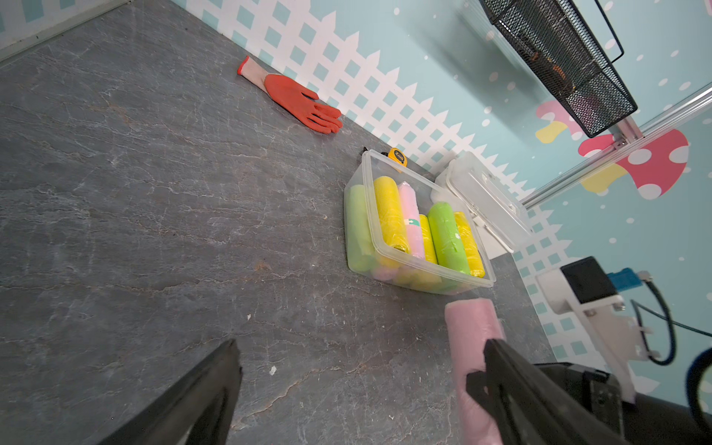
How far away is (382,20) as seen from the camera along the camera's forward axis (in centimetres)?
53.8

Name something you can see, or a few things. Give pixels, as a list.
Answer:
- roll [469,335]

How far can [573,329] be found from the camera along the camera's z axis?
2.335ft

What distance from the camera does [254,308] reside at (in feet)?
0.932

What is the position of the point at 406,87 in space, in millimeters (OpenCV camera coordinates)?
(123, -311, 641)

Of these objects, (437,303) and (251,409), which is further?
(437,303)

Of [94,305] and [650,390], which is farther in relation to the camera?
[650,390]

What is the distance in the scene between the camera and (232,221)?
321 millimetres

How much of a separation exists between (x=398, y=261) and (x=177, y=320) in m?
0.255

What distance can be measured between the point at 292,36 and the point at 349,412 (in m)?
0.659

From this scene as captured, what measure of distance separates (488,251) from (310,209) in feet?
1.737

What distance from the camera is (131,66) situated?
0.350m

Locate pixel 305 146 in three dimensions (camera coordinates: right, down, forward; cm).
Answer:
(-10.5, -12.8, 48.9)

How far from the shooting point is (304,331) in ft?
0.997

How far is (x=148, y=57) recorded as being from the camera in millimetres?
375

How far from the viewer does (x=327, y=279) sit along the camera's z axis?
36.2cm

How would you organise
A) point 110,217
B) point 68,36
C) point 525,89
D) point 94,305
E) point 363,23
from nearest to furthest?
point 94,305 < point 110,217 < point 68,36 < point 363,23 < point 525,89

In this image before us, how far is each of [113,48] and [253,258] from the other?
343 mm
